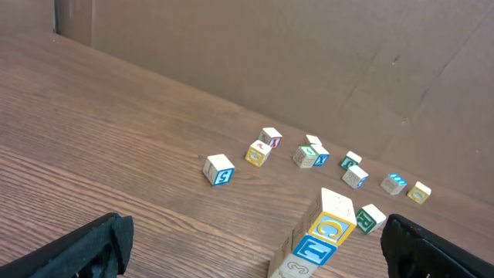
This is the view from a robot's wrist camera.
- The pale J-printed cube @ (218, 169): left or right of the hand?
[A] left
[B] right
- A
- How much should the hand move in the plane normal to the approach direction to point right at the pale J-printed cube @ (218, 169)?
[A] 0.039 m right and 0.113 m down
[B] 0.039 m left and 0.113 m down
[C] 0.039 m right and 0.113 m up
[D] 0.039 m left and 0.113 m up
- B
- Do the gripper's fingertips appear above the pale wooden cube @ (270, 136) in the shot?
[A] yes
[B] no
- B
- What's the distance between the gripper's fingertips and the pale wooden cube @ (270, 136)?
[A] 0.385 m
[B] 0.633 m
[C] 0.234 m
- A
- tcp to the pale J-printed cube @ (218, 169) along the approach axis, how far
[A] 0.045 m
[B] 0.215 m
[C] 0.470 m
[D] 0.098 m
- B
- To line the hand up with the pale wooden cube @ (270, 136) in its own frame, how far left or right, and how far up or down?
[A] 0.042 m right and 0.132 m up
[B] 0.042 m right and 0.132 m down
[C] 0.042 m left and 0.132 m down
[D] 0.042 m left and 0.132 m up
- B
